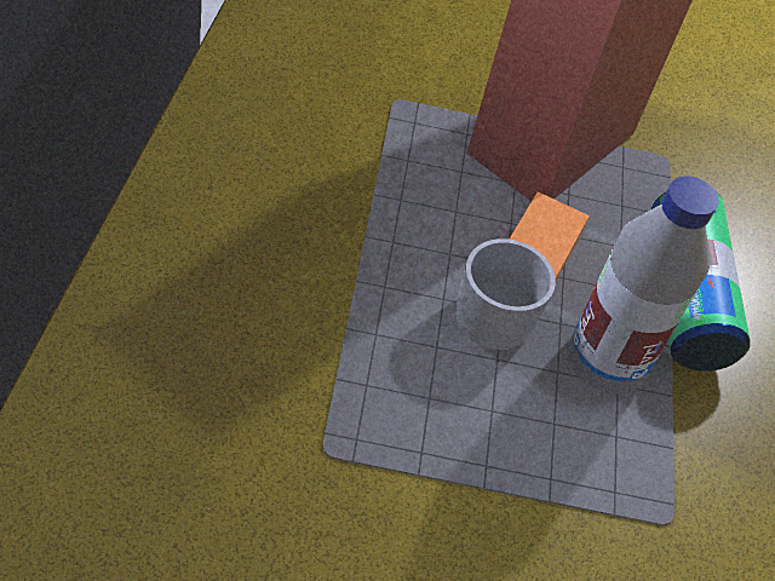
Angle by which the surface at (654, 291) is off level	90 deg
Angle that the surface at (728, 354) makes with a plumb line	0 deg
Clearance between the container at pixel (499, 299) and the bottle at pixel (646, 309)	2.4 cm
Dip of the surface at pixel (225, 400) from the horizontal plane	0 deg
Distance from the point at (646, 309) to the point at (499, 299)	12.7 cm
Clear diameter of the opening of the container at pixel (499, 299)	5.4 cm
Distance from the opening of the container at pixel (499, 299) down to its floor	4.2 cm
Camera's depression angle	51 deg
